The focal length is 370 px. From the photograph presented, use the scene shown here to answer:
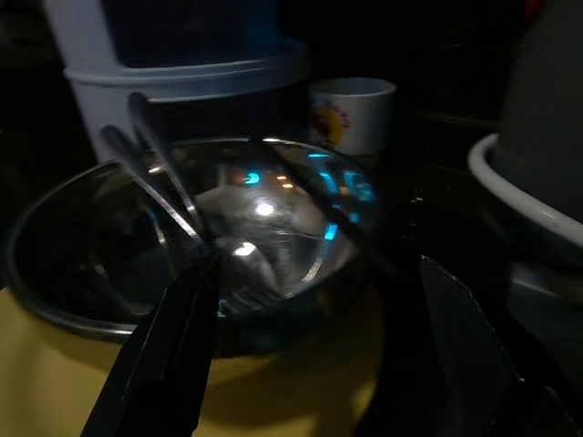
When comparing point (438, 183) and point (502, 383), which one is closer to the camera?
point (502, 383)

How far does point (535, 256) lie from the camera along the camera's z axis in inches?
9.70

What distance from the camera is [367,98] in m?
0.332

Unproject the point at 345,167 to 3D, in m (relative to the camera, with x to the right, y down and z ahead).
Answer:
(0.028, -0.021, 0.197)

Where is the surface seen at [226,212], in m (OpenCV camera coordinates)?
(-0.041, 0.003, 0.219)

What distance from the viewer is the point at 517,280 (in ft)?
0.833

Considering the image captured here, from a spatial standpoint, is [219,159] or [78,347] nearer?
[78,347]

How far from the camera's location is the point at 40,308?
12.0 cm

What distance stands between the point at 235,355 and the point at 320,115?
28.1 centimetres

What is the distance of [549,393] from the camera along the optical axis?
61mm

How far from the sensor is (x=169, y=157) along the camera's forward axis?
0.729 ft

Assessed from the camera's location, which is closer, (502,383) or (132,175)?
(502,383)

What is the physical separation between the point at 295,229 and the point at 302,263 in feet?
0.070

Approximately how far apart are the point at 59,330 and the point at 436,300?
119 mm

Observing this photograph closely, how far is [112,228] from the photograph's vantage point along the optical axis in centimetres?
19.6

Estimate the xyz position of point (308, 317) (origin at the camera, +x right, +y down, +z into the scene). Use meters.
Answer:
(0.005, 0.038, 0.122)

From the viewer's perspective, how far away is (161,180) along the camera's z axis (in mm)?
212

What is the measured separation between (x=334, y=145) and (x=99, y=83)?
0.704 ft

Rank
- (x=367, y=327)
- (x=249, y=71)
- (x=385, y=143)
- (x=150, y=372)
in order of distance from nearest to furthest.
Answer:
(x=150, y=372) < (x=367, y=327) < (x=249, y=71) < (x=385, y=143)

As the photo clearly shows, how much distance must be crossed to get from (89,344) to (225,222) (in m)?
0.110

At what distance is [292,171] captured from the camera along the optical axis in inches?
7.49

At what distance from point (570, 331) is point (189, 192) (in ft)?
0.812

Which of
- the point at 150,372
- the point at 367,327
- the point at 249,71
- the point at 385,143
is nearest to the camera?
the point at 150,372
